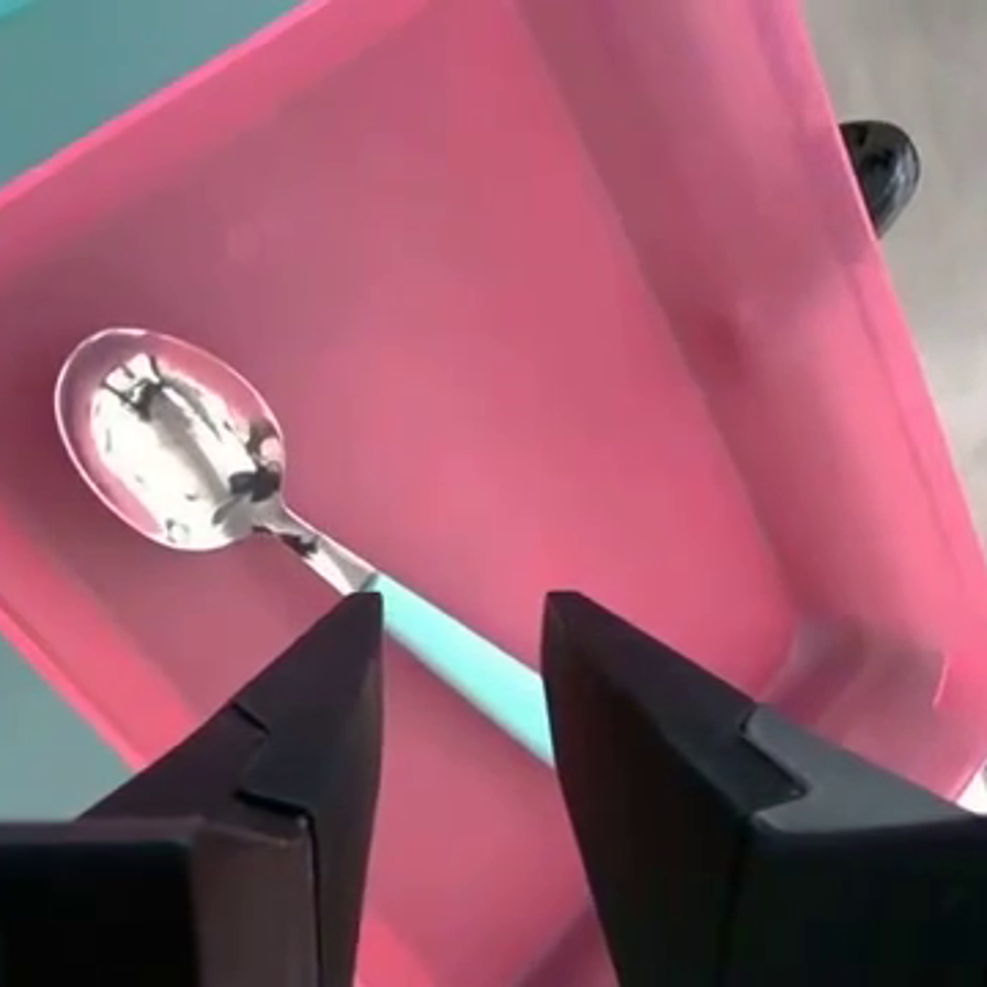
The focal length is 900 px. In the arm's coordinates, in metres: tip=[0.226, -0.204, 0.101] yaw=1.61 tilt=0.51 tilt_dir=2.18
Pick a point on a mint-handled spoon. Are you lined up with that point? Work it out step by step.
Mint-handled spoon: at (171, 442)
Where the gripper would land: (251, 540)
Gap right in the image ≈ -0.020 m
Gap up in the image ≈ 0.023 m
Image right, in the arm's axes = (cos(yaw), sin(yaw)) = (cos(1.61), sin(1.61)) = (-0.039, 0.999)
Image up, in the arm's axes = (-sin(yaw), cos(yaw)) = (-0.999, -0.039)
Move = gap right · image right + gap up · image up = -0.020 · (-0.039, 0.999) + 0.023 · (-0.999, -0.039) = (-0.022, -0.021) m
Goal = tip + move = (0.226, -0.204) + (-0.022, -0.021) = (0.204, -0.225) m
Distance to move = √((-0.022)² + (-0.021)²) = 0.030 m
Lined up (within 0.02 m)? 0.030 ≥ 0.02, so no
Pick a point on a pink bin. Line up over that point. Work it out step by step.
Pink bin: at (733, 412)
Where the gripper would land: (251, 540)
Gap right in the image ≈ 0.150 m
Gap up in the image ≈ 0.030 m
Image right, in the arm's axes = (cos(yaw), sin(yaw)) = (cos(1.61), sin(1.61)) = (-0.039, 0.999)
Image up, in the arm's axes = (-sin(yaw), cos(yaw)) = (-0.999, -0.039)
Move = gap right · image right + gap up · image up = 0.150 · (-0.039, 0.999) + 0.030 · (-0.999, -0.039) = (-0.036, 0.149) m
Goal = tip + move = (0.226, -0.204) + (-0.036, 0.149) = (0.190, -0.055) m
Distance to move = √((-0.036)² + 0.149²) = 0.153 m
Lined up before the move (within 0.02 m)? 0.153 ≥ 0.02, so no
